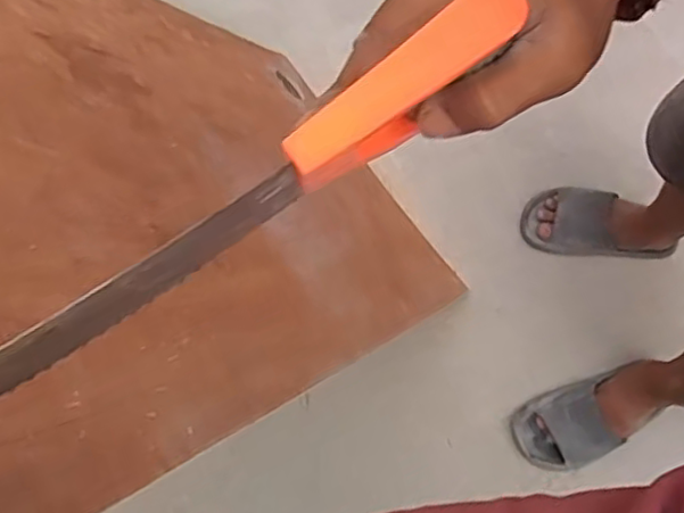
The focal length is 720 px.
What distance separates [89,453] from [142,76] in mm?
521

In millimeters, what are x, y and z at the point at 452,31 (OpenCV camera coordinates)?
(39, -79, 242)

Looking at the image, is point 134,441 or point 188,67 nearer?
point 134,441

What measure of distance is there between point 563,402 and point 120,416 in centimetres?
99.5

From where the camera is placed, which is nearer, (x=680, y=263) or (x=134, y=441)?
(x=134, y=441)

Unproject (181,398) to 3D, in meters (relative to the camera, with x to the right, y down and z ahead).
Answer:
(-0.109, 0.096, 0.522)

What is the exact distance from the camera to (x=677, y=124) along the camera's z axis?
2.693 feet

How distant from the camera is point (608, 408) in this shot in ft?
3.98

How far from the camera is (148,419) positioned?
47.8cm

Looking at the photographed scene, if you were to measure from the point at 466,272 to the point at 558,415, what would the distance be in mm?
329

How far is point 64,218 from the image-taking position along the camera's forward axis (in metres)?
0.55

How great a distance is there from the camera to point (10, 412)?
39.9cm

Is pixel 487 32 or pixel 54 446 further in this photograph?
pixel 54 446

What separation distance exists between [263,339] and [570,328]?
936 mm

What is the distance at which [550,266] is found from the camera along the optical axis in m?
1.47

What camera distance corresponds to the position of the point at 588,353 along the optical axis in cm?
141.5

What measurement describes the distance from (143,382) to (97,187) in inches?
7.77

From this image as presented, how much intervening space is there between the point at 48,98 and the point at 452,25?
19.30 inches

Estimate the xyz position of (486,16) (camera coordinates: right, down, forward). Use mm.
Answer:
(51, -84, 241)

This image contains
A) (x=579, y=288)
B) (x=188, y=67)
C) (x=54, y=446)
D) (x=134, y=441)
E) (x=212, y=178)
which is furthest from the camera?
(x=579, y=288)

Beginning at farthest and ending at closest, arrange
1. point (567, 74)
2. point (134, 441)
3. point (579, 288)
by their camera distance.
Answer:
point (579, 288) → point (134, 441) → point (567, 74)

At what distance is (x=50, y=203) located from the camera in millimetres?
547

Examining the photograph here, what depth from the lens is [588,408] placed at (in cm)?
127.9
